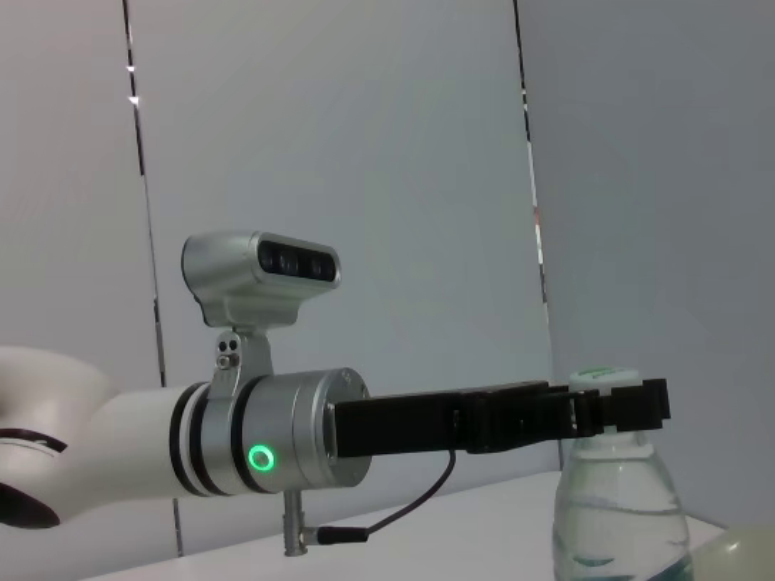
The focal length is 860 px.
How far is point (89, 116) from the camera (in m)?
0.782
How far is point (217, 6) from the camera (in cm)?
82.4
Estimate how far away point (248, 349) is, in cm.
43.7
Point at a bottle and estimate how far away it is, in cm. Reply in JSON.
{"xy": [619, 516], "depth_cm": 36.5}
